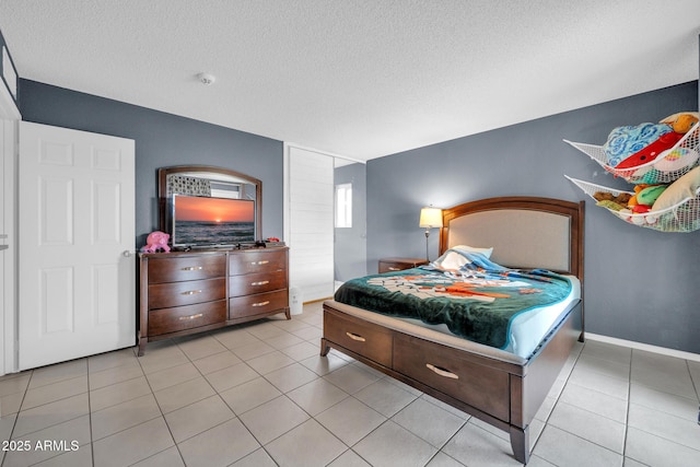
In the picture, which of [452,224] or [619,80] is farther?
[452,224]

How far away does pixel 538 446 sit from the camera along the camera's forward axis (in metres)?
1.62

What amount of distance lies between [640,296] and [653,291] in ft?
0.37

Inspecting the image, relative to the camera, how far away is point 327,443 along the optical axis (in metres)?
1.64

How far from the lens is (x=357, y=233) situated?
19.3 feet

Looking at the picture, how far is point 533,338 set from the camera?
5.71 ft

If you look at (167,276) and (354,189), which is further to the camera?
(354,189)

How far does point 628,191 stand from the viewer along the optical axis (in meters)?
2.76

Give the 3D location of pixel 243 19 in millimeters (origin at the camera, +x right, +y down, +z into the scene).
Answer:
(-686, -1379, 1902)

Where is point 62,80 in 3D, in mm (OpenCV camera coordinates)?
(-2580, -1376, 2658)

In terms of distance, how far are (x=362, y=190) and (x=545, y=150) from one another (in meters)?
3.06

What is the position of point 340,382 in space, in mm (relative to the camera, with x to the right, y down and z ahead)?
(-72, 1157, 2301)

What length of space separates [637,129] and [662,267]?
4.45 feet

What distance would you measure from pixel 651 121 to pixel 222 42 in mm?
3926

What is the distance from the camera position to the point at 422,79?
2.62 metres

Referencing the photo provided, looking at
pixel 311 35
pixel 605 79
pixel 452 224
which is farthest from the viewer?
pixel 452 224

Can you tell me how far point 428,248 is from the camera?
4582 millimetres

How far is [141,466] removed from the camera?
4.87ft

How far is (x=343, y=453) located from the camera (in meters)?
1.57

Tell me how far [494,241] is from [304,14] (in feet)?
10.5

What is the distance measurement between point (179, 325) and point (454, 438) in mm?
2705

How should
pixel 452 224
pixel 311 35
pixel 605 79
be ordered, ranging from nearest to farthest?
pixel 311 35 < pixel 605 79 < pixel 452 224
